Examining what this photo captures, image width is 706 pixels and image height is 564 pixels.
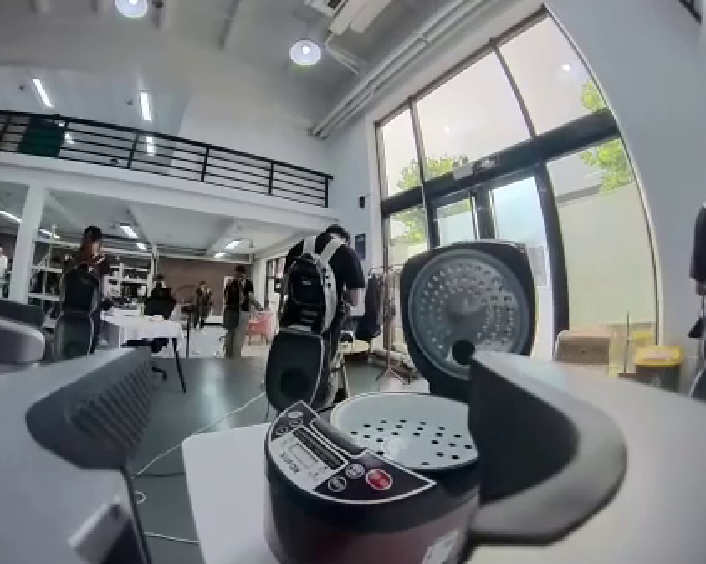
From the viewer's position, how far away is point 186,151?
3288 millimetres

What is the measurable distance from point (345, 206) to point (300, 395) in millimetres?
4029

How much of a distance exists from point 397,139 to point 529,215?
8.744 feet

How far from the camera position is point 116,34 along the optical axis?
76.98 inches

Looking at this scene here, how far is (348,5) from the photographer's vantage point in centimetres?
231.1

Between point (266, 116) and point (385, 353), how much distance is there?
16.580 ft

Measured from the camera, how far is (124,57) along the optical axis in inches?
90.63

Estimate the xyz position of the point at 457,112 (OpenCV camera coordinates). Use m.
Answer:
(1.648, -2.380, 3.154)

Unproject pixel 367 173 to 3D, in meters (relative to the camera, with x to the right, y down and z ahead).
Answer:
(0.303, -1.934, 4.290)

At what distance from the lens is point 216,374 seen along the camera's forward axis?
3.05 meters

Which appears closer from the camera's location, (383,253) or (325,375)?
(325,375)

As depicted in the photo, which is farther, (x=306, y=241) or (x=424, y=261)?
(x=306, y=241)

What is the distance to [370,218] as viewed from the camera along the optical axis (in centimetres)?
424.4

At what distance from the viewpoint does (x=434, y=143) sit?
352.9 centimetres

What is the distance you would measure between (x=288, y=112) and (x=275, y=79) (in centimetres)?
88.7

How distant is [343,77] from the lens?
4.45m

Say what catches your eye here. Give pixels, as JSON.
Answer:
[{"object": "cooker", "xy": [372, 497]}]

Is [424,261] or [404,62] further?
[404,62]
